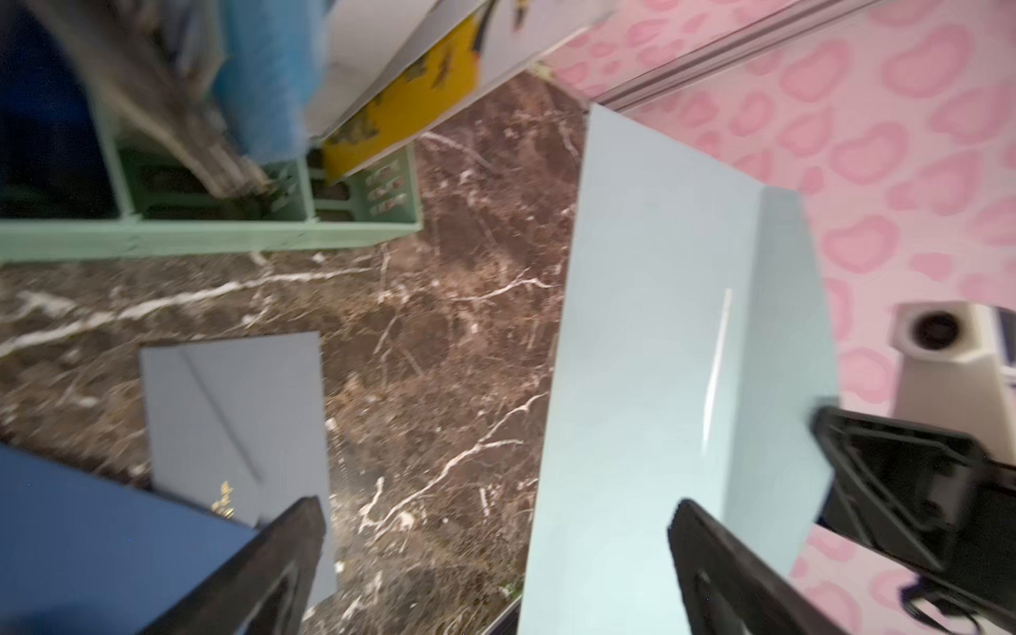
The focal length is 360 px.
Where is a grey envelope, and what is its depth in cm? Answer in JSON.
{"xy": [234, 400], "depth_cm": 26.4}
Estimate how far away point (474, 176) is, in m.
0.436
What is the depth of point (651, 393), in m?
0.158
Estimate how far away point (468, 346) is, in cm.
43.1
